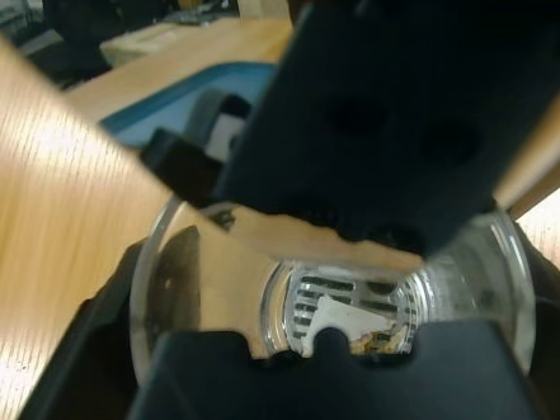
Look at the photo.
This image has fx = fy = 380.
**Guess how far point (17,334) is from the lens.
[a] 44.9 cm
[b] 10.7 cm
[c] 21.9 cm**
c

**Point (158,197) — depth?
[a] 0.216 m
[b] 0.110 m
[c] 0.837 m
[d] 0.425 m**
a

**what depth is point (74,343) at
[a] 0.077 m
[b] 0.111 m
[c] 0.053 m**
a

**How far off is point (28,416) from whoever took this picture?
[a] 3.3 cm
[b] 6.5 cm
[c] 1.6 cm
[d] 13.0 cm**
b

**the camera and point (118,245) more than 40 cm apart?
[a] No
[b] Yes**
a

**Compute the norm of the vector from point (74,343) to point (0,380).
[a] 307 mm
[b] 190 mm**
b

